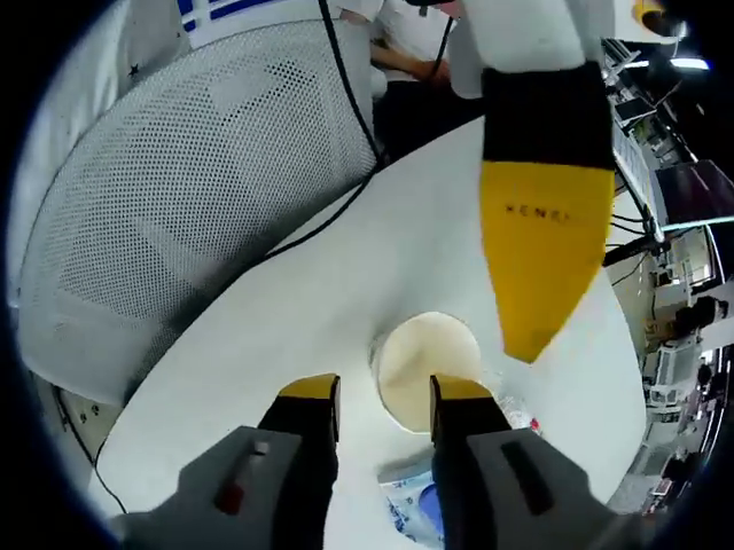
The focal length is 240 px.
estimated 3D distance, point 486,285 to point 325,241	0.170 m
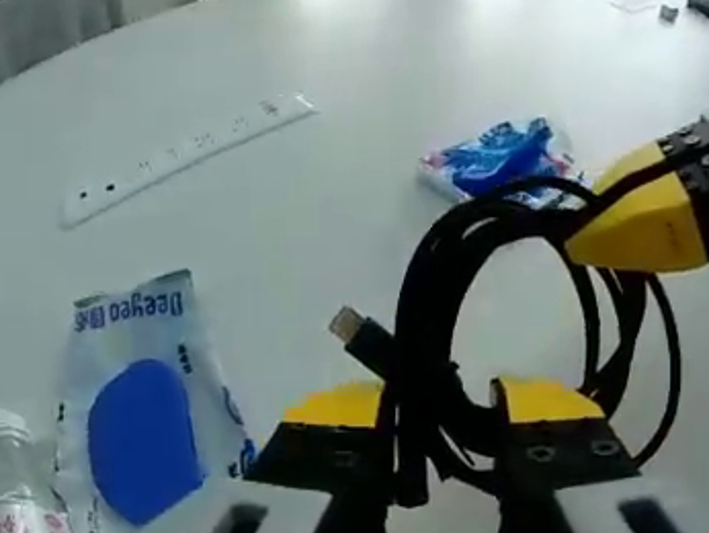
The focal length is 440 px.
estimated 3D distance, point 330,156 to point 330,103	0.100 m
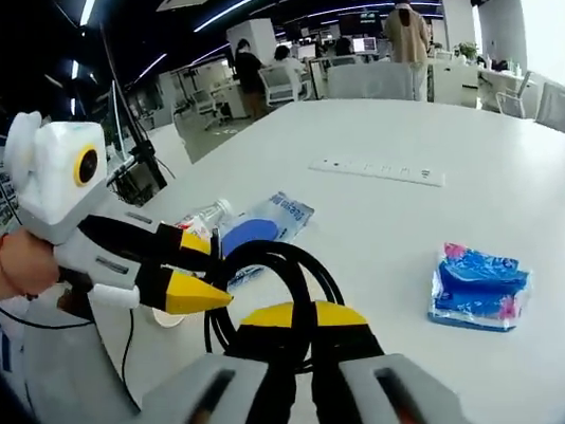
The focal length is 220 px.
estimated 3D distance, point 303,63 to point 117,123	3.121 m
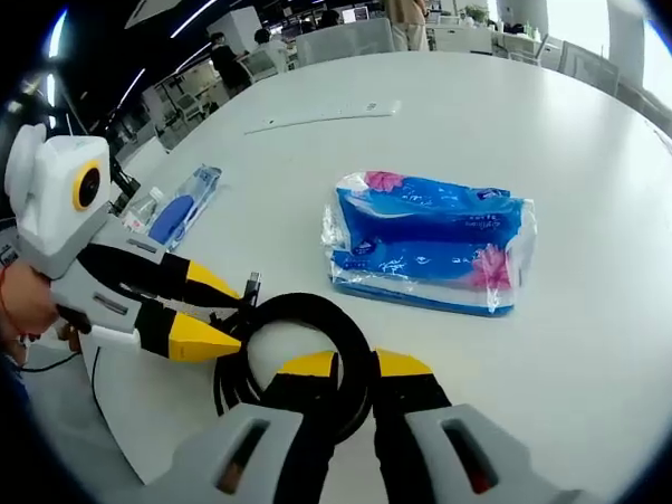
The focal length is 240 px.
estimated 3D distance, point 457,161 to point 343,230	0.143 m
